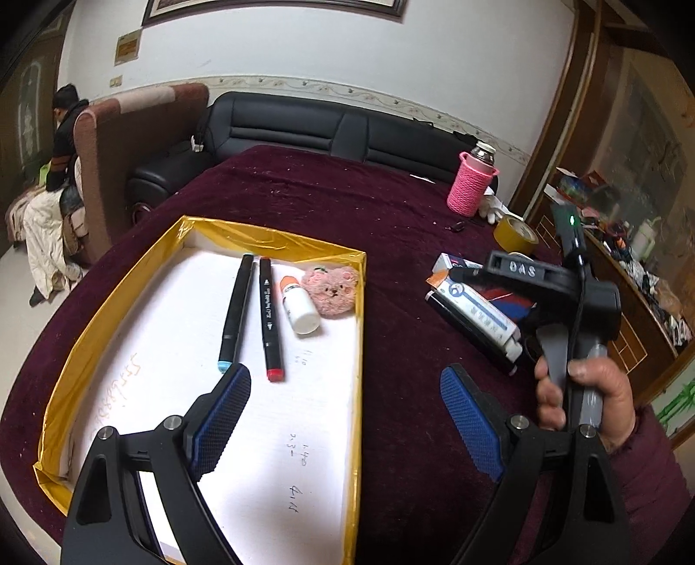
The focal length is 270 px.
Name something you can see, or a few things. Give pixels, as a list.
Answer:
- gold-rimmed white tray (353, 390)

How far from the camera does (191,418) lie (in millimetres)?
70

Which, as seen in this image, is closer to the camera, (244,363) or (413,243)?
(244,363)

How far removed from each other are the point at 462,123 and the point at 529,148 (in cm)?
58.0

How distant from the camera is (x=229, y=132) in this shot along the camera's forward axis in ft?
4.05

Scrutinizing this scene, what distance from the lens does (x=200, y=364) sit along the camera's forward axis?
192mm

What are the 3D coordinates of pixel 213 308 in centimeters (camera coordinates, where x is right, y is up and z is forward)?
(-12.8, -1.6, 23.6)

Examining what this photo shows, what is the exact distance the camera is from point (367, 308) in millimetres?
293

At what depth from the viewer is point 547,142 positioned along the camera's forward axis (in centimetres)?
113.5

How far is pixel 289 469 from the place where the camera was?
15.3 cm

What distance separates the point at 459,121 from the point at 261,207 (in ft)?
5.41

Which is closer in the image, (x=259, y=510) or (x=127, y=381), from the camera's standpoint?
(x=259, y=510)

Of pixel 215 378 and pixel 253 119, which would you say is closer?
pixel 215 378

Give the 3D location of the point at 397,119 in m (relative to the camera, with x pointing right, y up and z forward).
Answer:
(0.295, 1.013, 1.313)

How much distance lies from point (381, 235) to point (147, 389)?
370 mm

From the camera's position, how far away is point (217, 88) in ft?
4.07

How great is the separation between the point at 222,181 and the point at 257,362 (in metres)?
0.38

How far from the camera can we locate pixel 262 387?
195 millimetres
